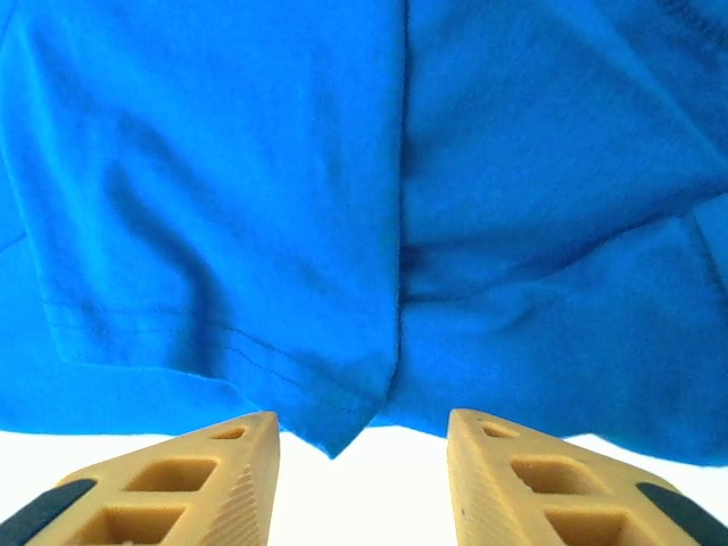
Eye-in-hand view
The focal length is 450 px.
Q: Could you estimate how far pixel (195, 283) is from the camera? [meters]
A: 0.147 m
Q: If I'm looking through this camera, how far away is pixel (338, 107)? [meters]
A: 0.123 m
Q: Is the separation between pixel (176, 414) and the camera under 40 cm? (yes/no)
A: Yes
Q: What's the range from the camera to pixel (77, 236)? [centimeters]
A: 15.3 cm
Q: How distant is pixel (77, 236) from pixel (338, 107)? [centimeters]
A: 10.1 cm
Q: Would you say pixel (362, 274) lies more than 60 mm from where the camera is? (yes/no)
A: Yes
